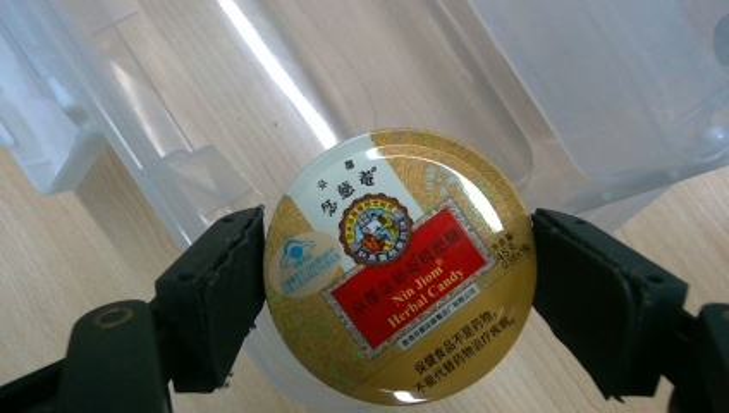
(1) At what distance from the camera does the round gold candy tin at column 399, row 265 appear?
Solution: The camera is 8.4 cm from the round gold candy tin at column 399, row 265.
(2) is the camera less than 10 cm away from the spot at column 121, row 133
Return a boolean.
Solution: False
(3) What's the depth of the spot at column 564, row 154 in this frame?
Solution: Its depth is about 24.2 cm.
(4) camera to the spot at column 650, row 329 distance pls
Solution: Depth: 6.2 cm.
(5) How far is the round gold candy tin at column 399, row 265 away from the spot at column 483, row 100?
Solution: I get 18.4 cm.
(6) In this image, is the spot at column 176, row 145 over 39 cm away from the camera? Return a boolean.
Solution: False
